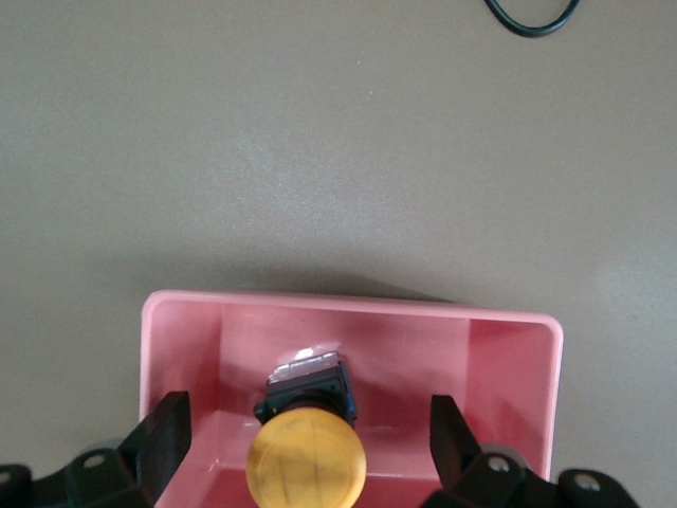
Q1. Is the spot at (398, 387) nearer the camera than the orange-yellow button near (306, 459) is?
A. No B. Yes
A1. A.

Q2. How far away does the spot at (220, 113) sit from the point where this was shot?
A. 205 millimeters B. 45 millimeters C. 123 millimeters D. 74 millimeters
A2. A.

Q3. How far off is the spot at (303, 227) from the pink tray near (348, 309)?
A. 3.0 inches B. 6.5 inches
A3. A.

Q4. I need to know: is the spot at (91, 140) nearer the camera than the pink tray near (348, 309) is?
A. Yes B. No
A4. B.

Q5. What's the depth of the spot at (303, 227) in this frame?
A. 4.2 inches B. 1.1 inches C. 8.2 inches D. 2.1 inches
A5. C.

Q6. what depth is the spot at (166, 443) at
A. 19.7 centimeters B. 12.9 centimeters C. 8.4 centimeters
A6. B.

